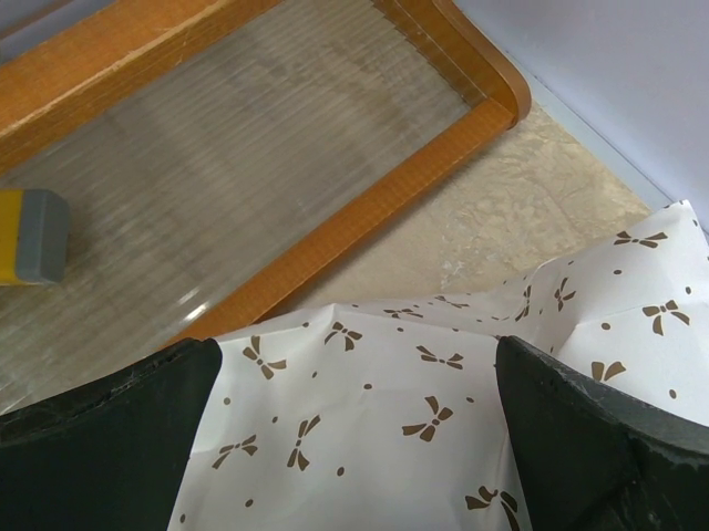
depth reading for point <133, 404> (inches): 4.0
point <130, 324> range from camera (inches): 10.0
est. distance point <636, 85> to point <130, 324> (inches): 12.5
